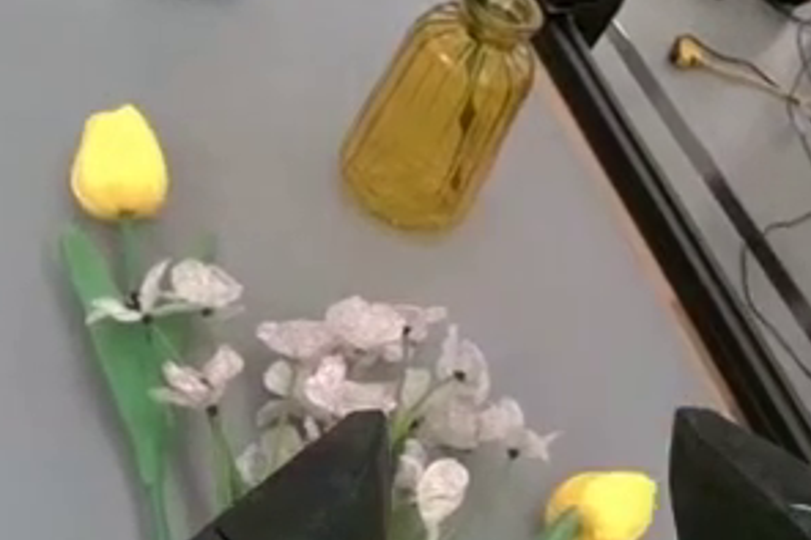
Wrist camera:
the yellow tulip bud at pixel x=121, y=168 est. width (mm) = 33
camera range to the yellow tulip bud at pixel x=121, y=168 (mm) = 331
